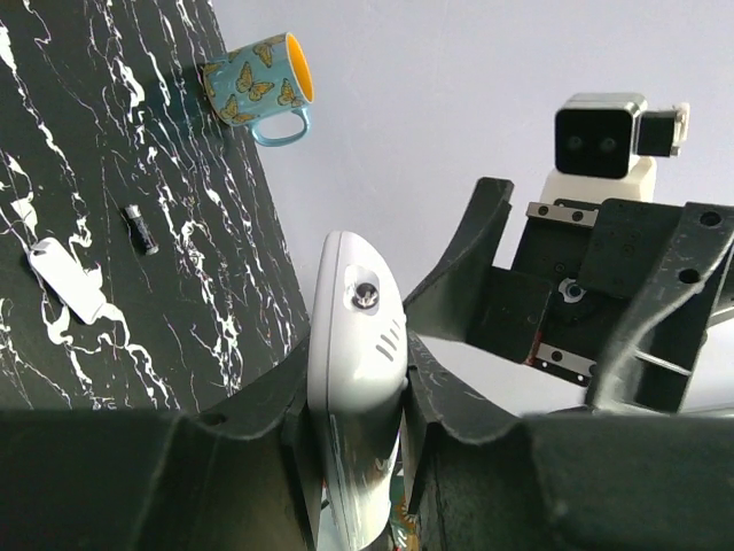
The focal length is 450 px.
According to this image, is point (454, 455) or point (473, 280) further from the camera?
point (473, 280)

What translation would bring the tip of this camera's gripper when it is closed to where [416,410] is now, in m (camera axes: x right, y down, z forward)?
(0.011, 0.006, -0.063)

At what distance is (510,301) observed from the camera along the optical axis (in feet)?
0.840

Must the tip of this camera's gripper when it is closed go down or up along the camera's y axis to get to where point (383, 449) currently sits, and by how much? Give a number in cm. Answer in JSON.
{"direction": "down", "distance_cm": 1.7}

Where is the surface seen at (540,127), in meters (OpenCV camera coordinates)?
(0.259, -0.228, 0.668)

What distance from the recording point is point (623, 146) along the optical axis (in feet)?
0.784

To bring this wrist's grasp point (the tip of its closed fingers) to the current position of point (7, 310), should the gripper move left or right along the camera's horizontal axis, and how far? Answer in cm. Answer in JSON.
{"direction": "left", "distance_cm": 20.5}

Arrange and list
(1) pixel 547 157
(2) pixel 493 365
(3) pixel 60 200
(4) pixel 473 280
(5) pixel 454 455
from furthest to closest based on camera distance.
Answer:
(2) pixel 493 365 > (1) pixel 547 157 > (3) pixel 60 200 > (4) pixel 473 280 > (5) pixel 454 455

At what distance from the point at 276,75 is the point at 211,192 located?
15.8 cm

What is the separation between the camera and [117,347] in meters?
0.327

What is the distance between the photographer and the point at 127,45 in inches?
16.19

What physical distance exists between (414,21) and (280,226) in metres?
0.363

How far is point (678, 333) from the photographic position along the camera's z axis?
0.656 feet

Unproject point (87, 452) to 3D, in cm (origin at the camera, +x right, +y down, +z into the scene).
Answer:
(-2.0, 1.3, 3.2)

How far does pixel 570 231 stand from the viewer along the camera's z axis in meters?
0.257

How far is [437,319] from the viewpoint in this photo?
23.2 centimetres

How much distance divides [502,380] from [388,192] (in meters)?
0.394

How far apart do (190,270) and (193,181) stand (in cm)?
10.2

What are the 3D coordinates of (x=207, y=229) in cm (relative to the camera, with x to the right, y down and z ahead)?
(-17.6, -5.5, 48.5)

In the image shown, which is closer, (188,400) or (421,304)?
(421,304)

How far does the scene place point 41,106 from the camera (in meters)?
0.304

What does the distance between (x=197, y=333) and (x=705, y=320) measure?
0.393m

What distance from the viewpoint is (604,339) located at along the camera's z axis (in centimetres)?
23.8

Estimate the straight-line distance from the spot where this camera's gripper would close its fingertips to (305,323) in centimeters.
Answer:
58.4

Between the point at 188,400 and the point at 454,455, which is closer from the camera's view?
the point at 454,455

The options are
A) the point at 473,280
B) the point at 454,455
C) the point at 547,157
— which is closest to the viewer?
the point at 454,455
